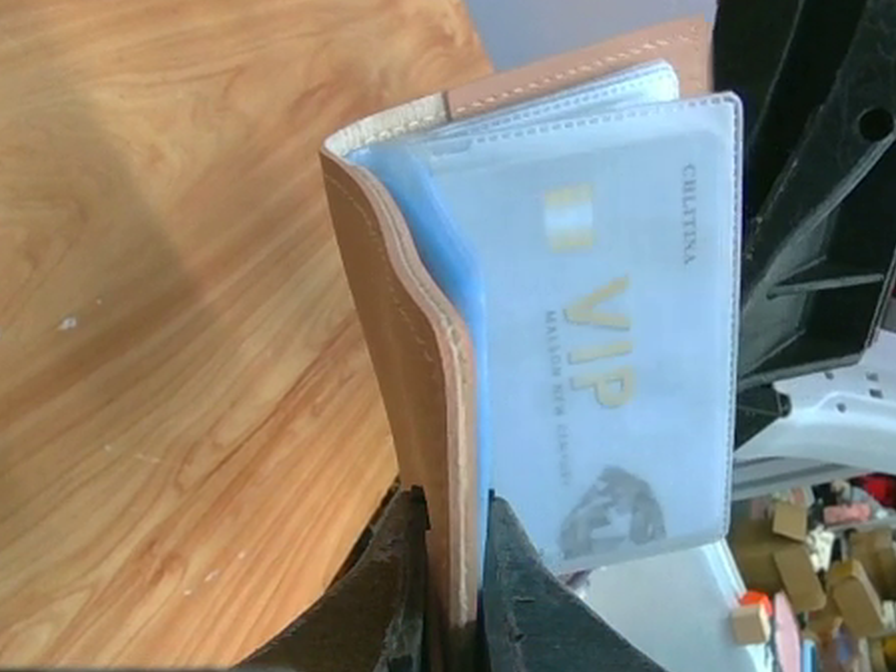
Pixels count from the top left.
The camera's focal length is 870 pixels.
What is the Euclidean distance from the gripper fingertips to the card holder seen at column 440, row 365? 4.9 cm.
